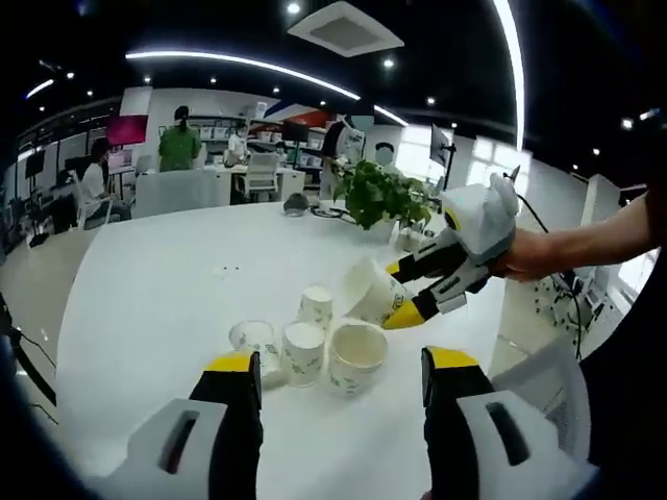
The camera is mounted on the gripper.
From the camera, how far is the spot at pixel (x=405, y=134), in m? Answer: 5.515
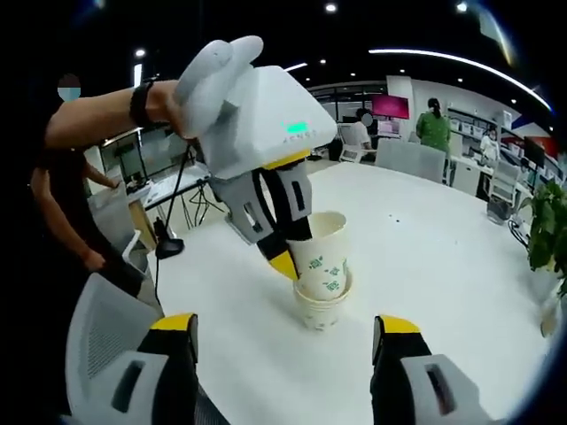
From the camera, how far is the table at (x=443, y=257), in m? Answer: 0.327
